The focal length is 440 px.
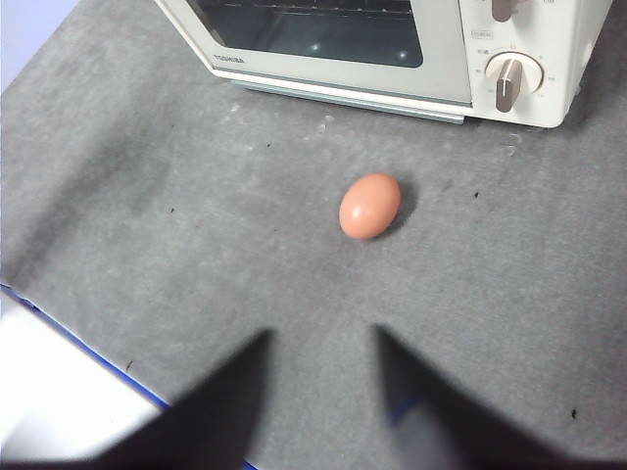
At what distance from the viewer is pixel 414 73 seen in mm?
342

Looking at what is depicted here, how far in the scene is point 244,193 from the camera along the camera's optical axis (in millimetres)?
438

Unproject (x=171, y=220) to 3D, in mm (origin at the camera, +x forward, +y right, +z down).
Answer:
(458, -155, -13)

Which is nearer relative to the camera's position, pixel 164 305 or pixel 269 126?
pixel 164 305

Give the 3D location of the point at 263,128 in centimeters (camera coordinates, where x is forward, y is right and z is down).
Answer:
(46.9, -6.2, -11.2)

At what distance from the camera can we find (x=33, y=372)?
43.4cm

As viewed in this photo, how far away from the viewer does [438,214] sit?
0.354 m

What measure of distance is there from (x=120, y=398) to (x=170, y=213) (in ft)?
0.596

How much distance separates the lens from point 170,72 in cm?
57.5

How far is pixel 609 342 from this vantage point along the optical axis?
0.274m

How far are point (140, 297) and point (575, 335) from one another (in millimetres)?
366

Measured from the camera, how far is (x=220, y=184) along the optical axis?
17.93 inches

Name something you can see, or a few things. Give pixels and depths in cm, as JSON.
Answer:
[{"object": "egg", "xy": [371, 206], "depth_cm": 33.9}]

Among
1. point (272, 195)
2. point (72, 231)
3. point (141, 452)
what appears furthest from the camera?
point (72, 231)

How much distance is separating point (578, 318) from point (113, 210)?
0.459m

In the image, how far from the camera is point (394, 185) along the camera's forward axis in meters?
0.348

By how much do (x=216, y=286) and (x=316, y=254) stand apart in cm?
9.9

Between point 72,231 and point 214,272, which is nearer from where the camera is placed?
point 214,272
